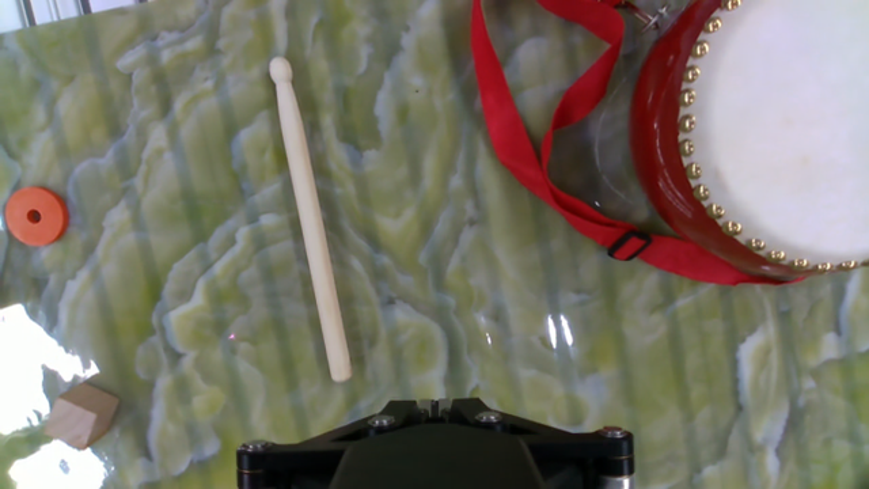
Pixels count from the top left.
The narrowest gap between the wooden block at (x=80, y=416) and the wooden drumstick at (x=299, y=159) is 16 centimetres.
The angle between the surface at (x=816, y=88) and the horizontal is 2 degrees.
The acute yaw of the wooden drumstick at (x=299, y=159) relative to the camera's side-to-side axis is 80 degrees.
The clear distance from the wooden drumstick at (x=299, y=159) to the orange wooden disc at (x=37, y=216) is 16 centimetres.
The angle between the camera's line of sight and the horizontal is 83 degrees.
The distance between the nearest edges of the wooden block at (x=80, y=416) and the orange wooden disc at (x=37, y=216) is 10 centimetres.
